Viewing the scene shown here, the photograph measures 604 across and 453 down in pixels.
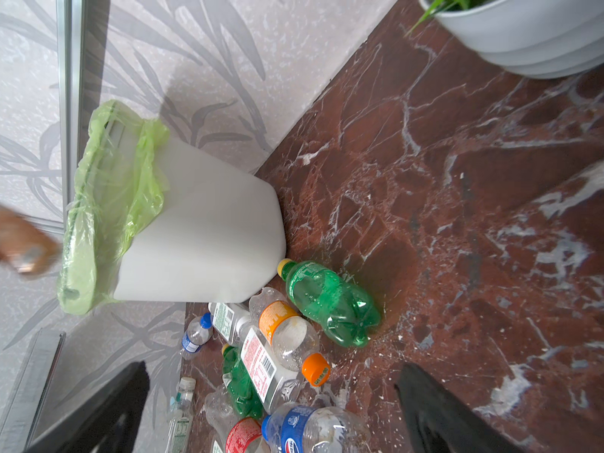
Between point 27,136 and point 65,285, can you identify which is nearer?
point 65,285

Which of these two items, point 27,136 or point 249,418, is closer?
point 249,418

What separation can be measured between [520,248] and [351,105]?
0.281 m

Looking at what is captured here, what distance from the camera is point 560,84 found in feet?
0.746

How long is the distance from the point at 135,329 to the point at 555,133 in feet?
3.300

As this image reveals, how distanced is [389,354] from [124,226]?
31.8cm

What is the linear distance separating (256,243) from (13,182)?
2.334ft

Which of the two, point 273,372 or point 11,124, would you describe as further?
point 11,124

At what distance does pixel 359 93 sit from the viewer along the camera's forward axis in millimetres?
398

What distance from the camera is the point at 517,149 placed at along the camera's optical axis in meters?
0.238

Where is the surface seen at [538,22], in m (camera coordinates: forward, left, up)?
(0.168, -0.134, 0.110)

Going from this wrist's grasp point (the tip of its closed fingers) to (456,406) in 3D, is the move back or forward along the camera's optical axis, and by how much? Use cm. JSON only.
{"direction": "back", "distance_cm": 1.8}

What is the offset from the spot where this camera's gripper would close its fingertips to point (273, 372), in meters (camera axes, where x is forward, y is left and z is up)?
(0.250, 0.027, -0.134)

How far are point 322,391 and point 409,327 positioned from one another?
0.480 ft

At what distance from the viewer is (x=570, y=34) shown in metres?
0.177

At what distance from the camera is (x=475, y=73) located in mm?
278

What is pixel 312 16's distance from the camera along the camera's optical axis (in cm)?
41.3

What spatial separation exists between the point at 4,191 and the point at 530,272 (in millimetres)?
1050

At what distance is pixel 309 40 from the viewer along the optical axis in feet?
1.451

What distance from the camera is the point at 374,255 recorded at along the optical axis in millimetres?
319

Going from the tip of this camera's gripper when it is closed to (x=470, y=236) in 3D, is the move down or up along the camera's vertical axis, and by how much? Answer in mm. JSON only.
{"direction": "up", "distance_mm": 43}

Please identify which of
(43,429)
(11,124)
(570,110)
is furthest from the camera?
(43,429)

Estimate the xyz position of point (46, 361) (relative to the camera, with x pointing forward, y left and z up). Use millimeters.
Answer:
(609, 698, -347)

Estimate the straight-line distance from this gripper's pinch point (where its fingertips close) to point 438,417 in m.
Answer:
0.054

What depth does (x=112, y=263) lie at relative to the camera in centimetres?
27.8

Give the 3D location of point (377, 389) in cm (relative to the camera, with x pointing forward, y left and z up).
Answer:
(28.0, -7.7, -16.1)

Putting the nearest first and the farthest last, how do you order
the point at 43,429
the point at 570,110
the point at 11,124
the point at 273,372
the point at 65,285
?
the point at 570,110
the point at 65,285
the point at 273,372
the point at 11,124
the point at 43,429
